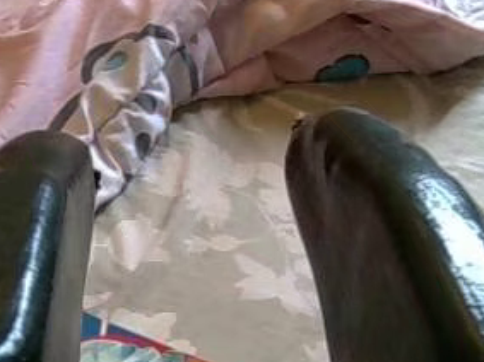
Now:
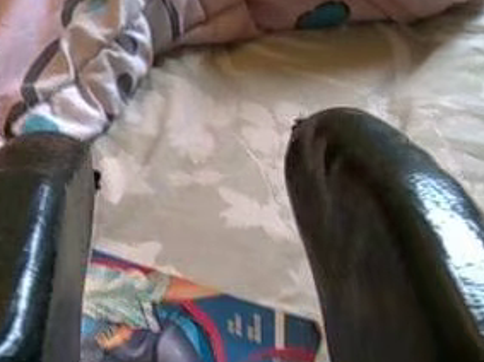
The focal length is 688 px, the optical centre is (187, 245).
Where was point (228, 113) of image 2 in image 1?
[245, 173]
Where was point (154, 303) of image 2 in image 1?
out of view
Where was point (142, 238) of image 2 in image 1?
[158, 308]
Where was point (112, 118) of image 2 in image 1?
[129, 178]
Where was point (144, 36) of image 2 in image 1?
[163, 94]
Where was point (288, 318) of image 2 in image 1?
out of view
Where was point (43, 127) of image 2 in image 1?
hidden
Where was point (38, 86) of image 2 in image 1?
hidden
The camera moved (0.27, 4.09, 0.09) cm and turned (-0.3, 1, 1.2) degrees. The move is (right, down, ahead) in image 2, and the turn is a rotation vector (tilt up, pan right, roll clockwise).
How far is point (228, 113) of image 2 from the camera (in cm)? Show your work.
Same point in image 1: (245, 173)
Lens distortion: small
Corrected for the turn = (245, 173) rotated by (0.3, -1, -1.2) degrees = (231, 168)
Shift in y = 168 - 113 = 55 px
Pixels from centre = 168 - 245 = -77 px
Depth = (focal length · move down - pixels from centre · move ahead) / shift = (688 · 4.09 - (-77) · 0.09) / 55 = (2813.92 - (-6.93)) / 55 = 2820.85 / 55 = 51.3 cm
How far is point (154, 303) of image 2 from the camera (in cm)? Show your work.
Same point in image 1: out of view, so can't triangulate
Estimated depth ≈ 36.7 cm
